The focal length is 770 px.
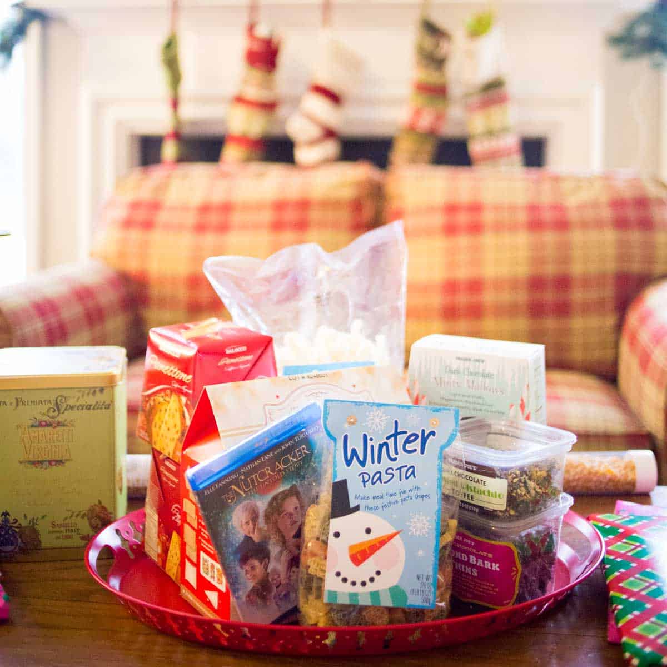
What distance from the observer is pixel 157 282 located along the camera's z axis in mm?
1817

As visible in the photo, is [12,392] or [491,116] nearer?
[12,392]

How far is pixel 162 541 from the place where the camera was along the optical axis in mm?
638

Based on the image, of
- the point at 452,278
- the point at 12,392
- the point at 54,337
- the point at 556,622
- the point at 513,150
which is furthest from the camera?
the point at 513,150

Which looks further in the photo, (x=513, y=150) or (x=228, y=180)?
(x=513, y=150)

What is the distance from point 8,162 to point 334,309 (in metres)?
2.23

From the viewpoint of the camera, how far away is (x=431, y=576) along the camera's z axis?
1.71 feet

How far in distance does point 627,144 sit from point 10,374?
242 centimetres

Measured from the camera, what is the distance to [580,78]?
2.61 m

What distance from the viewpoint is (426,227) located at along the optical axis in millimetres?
1785

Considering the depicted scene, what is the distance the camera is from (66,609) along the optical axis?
58 centimetres

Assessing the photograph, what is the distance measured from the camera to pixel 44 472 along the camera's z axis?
678mm

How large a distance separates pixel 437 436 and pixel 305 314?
345mm

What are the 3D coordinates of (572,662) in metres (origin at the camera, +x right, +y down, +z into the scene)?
(0.16, 0.22, 0.51)

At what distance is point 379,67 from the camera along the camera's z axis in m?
2.66

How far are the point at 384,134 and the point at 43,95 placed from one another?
122cm

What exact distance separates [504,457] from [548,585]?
11 centimetres

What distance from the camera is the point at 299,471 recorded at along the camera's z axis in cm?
53

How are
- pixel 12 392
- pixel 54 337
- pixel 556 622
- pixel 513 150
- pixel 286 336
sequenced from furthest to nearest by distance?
pixel 513 150 → pixel 54 337 → pixel 286 336 → pixel 12 392 → pixel 556 622

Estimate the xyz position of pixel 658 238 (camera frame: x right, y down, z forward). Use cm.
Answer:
(72, -21, 172)

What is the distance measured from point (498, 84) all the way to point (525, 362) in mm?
2019

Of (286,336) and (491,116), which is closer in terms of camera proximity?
(286,336)

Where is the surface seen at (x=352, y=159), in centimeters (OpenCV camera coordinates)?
(7, -64, 286)
